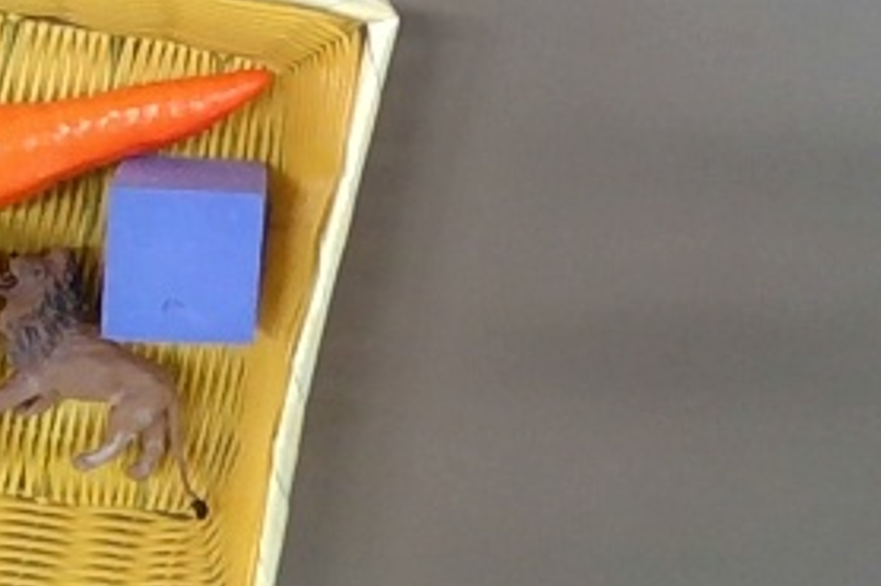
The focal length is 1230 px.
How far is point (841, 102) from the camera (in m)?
0.557
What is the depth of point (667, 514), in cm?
60.4
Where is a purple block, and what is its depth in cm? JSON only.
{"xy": [185, 232], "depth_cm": 47.3}
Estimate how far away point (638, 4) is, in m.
0.535
